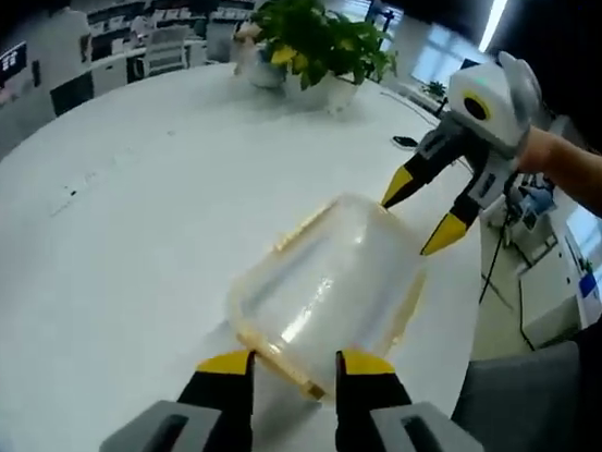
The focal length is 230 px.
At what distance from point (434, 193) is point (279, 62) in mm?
444

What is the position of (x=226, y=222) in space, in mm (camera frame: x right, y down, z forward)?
(-85, -5, 256)

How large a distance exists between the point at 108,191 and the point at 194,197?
143 millimetres

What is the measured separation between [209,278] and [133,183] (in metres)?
0.20

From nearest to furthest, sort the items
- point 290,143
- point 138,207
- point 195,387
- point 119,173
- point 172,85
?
point 195,387
point 138,207
point 119,173
point 290,143
point 172,85

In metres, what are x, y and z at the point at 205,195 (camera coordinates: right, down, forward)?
(-0.122, -0.041, 0.276)

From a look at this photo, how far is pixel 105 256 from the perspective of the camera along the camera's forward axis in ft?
0.60

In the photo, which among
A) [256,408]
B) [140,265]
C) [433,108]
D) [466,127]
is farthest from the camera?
[433,108]

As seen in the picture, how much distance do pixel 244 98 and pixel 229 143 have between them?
26.3 centimetres

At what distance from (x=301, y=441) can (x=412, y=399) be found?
124 mm

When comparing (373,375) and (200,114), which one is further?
(200,114)

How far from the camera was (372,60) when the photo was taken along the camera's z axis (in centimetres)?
44.4

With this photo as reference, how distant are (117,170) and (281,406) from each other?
386 millimetres

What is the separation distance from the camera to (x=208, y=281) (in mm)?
204

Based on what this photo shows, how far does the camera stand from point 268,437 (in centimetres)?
12.4

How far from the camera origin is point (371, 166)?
43.5 cm

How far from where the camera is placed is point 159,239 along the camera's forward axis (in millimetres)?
219

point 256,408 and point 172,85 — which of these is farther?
point 172,85

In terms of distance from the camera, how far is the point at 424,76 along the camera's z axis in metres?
3.74

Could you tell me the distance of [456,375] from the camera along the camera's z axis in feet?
0.63

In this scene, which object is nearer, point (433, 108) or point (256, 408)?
point (256, 408)

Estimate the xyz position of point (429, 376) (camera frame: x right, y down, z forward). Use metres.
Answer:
(0.148, 0.164, 0.188)

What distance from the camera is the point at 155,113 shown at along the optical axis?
0.41 metres
